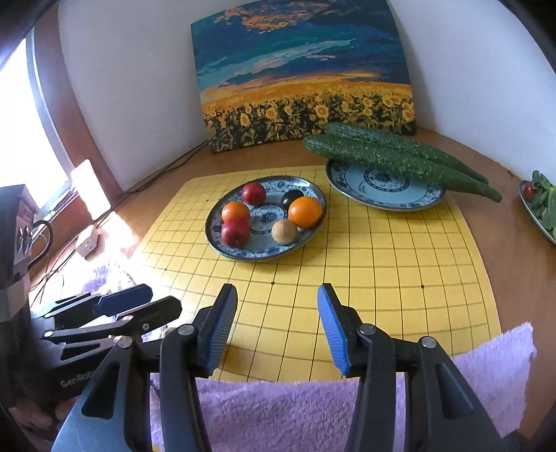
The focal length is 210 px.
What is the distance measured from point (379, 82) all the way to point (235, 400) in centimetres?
55.0

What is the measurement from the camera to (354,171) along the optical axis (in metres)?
0.290

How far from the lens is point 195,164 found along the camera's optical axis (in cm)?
46.5

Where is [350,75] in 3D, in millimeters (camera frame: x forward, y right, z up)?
(345, 152, 334)

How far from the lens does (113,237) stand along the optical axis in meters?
0.333

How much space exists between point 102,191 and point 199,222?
15.25 inches

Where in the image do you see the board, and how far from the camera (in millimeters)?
(381,279), 176 millimeters

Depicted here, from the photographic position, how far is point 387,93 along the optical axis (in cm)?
34.6

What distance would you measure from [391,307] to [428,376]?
0.394 feet

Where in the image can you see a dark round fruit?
[293,197]

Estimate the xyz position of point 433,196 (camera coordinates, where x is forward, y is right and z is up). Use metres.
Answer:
(0.216, 0.195, 0.047)

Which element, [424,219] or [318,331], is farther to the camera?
[424,219]

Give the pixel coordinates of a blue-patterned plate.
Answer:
(313,195)

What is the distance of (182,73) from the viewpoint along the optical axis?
15.90 inches

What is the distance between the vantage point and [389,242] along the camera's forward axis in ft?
0.659

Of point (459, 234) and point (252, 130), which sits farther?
point (252, 130)

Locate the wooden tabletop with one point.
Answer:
(503, 223)

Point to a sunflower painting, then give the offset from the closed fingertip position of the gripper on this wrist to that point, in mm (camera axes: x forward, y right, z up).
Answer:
(302, 73), offset (233, 49, 378)

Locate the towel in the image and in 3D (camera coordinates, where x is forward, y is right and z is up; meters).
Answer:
(278, 410), at (0.103, 0.000, -0.115)

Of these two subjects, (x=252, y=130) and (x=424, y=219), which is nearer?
(x=424, y=219)

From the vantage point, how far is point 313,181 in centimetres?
30.2

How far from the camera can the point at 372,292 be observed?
169mm

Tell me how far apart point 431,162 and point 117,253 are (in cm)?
48.9
